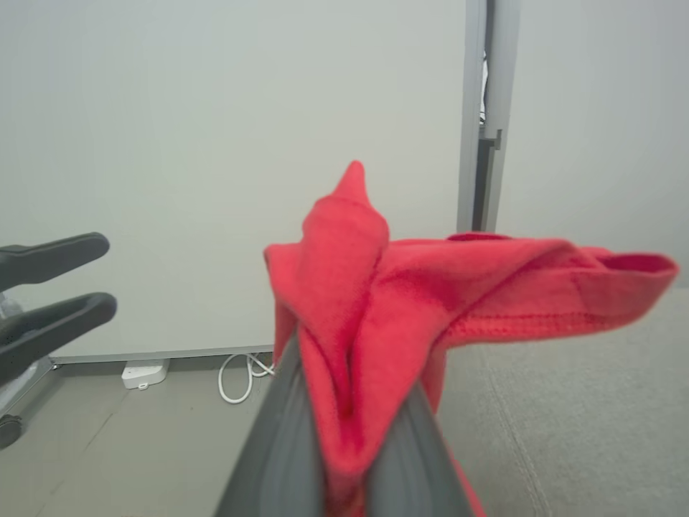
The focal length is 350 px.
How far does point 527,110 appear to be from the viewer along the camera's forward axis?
0.568m

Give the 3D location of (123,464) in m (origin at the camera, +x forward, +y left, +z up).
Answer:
(0.647, 0.414, -0.386)

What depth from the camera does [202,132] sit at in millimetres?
591

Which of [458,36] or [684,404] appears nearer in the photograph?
[684,404]

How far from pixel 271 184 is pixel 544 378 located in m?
0.507

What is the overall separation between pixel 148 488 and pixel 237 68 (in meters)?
0.724

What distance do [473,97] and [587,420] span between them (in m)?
0.492

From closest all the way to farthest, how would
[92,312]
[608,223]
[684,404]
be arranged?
1. [92,312]
2. [684,404]
3. [608,223]

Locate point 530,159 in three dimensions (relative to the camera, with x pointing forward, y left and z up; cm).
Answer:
(60.4, -32.6, 17.3)

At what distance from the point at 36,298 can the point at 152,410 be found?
350mm

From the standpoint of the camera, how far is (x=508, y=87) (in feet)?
1.818

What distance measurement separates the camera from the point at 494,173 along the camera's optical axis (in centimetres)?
61.6

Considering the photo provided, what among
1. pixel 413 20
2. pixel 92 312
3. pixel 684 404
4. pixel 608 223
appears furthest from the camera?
pixel 608 223

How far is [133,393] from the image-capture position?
806 millimetres

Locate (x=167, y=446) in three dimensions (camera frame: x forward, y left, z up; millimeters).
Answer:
(676, 343, -364)

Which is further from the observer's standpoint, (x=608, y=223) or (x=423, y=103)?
(x=608, y=223)

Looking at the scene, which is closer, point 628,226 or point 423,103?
point 423,103

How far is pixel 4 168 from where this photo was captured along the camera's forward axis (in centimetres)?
62.0

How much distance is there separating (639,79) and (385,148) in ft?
1.391

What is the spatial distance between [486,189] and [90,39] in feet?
2.283

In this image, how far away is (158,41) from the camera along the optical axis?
531 millimetres

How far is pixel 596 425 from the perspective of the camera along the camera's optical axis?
250 millimetres

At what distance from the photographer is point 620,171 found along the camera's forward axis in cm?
60.7
